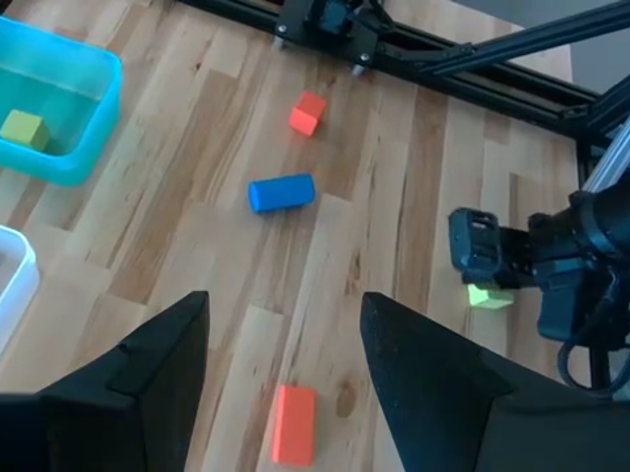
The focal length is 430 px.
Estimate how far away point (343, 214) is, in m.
0.450
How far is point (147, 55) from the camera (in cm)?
48.8
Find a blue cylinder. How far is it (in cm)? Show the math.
Location: (284, 192)
Endpoints: (248, 199), (314, 187)
Size in the image = √((314 − 248)² + (199 − 187)²) = 67 px
Real size ≈ 6.7 cm
Depth = focal length × real size ÷ size in the image = 430 × 6.7 ÷ 67 = 43.0 cm
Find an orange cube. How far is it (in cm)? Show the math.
Location: (307, 112)
Endpoints: (298, 130), (316, 94)
Size in the image = √((316 − 298)² + (130 − 94)²) = 40 px
Real size ≈ 4.4 cm
Depth = focal length × real size ÷ size in the image = 430 × 4.4 ÷ 40 = 47.3 cm
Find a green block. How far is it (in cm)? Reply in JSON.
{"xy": [488, 296], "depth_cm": 41.6}
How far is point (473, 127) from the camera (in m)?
0.529
